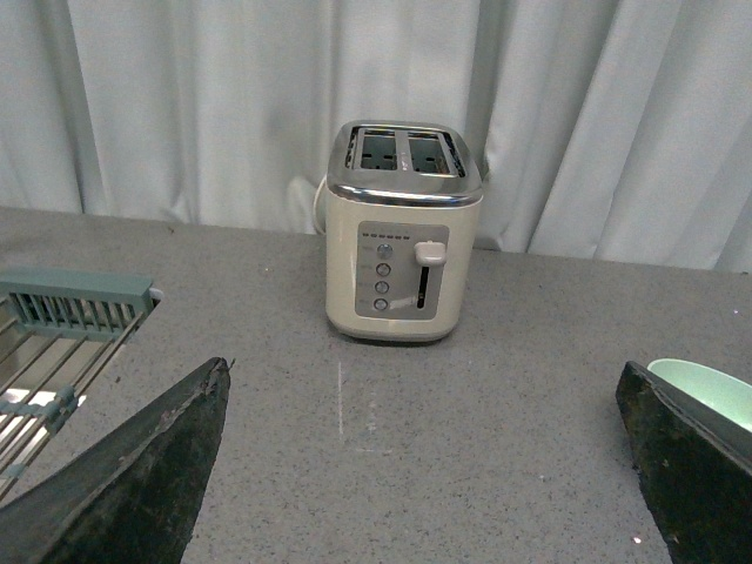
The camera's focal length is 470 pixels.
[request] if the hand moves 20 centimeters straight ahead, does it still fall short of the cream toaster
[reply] yes
